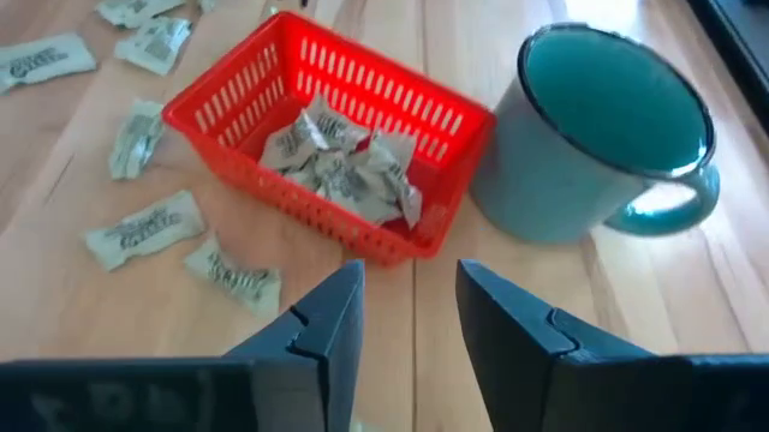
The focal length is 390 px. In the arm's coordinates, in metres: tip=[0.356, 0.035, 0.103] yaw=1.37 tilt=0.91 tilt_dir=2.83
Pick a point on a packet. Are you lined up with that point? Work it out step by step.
Packet: pixel (170, 222)
Going straight down, the gripper lands at: (371, 361)
Offset right in the picture ≈ -0.116 m
Offset up in the picture ≈ 0.067 m
Picture right, in the arm's axes = (cos(yaw), sin(yaw)) = (cos(1.37), sin(1.37)) = (0.199, 0.980)
Picture up, in the arm's axes = (-sin(yaw), cos(yaw)) = (-0.980, 0.199)
Move = offset right × picture right + offset up × picture up = -0.116 × (0.199, 0.980) + 0.067 × (-0.980, 0.199) = (-0.089, -0.100) m
Target = tip + move = (0.356, 0.035) + (-0.089, -0.100) = (0.267, -0.065) m
Distance to move = √((-0.089)² + (-0.100)²) = 0.134 m
Lined up (within 0.02 m)? 0.134 ≥ 0.02, so no
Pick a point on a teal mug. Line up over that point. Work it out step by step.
Teal mug: pixel (604, 131)
Going straight down, the gripper lands at: (371, 361)
Offset right in the picture ≈ 0.147 m
Offset up in the picture ≈ 0.140 m
Picture right, in the arm's axes = (cos(yaw), sin(yaw)) = (cos(1.37), sin(1.37)) = (0.199, 0.980)
Picture up, in the arm's axes = (-sin(yaw), cos(yaw)) = (-0.980, 0.199)
Move = offset right × picture right + offset up × picture up = 0.147 × (0.199, 0.980) + 0.140 × (-0.980, 0.199) = (-0.108, 0.172) m
Target = tip + move = (0.356, 0.035) + (-0.108, 0.172) = (0.248, 0.207) m
Distance to move = √((-0.108)² + 0.172²) = 0.203 m
Lined up already (within 0.02 m)? 0.203 ≥ 0.02, so no
